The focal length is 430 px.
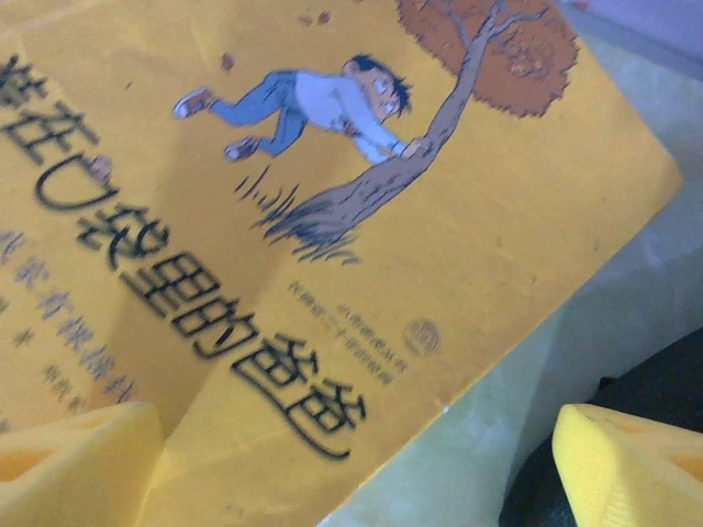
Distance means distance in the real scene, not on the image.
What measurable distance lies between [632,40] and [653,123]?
39 mm

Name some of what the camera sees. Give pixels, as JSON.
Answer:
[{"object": "bag", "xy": [659, 379]}]

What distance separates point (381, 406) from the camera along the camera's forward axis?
0.344ft

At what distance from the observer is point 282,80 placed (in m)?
0.117

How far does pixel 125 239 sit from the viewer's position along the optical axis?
9.9 centimetres

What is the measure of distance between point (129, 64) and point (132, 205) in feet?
0.125

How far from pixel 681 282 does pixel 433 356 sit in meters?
0.119

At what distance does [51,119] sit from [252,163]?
0.048m

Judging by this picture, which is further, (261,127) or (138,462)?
(261,127)

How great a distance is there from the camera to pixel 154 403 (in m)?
0.093

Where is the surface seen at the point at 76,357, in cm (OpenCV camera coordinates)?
(-5.9, 2.0, 9.2)

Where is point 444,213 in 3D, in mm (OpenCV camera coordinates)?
(26, -14, 120)

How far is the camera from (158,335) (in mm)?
97

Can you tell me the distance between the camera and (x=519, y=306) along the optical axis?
11.9 centimetres

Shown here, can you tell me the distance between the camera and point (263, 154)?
111mm

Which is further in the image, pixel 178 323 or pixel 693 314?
pixel 693 314

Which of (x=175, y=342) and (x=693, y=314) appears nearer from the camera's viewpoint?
(x=175, y=342)

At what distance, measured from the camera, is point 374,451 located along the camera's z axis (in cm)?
10.2
